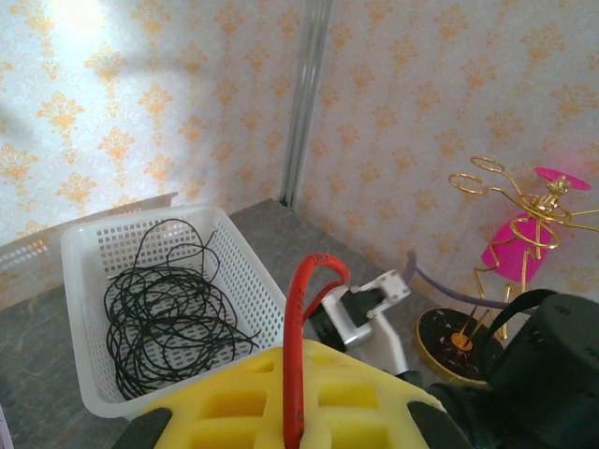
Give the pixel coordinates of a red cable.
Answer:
(299, 308)

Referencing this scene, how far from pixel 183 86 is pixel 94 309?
388mm

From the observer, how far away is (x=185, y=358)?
534 mm

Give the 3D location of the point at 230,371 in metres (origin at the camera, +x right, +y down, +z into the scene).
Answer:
(-0.013, 0.030, 0.075)

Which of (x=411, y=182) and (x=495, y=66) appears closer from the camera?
(x=495, y=66)

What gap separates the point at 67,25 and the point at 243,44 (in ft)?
0.963

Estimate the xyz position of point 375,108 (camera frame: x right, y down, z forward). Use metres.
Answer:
(0.163, -0.237, 0.740)

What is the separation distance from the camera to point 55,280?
2.032 feet

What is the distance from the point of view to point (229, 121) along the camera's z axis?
0.738 meters

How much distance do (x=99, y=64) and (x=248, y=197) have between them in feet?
1.457

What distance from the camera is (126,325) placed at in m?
0.557

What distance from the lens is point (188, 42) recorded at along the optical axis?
0.595 meters

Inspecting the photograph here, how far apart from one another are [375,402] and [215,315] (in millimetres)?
572

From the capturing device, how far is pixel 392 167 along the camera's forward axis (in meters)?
0.759

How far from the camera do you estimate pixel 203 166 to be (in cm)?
74.8

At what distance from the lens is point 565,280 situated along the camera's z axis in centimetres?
60.0

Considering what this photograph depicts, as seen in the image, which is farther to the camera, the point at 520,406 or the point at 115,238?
the point at 115,238

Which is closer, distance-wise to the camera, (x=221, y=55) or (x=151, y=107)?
(x=151, y=107)
